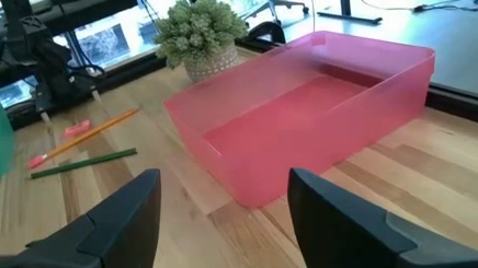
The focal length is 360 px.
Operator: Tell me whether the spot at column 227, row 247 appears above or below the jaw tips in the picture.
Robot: below
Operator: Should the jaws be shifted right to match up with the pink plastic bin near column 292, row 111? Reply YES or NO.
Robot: YES
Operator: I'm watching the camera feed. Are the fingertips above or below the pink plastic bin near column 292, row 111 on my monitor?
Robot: below
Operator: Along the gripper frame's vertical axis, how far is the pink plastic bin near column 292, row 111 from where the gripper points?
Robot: down 9.5 centimetres
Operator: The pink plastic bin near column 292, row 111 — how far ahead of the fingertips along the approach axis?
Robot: 34.9 centimetres
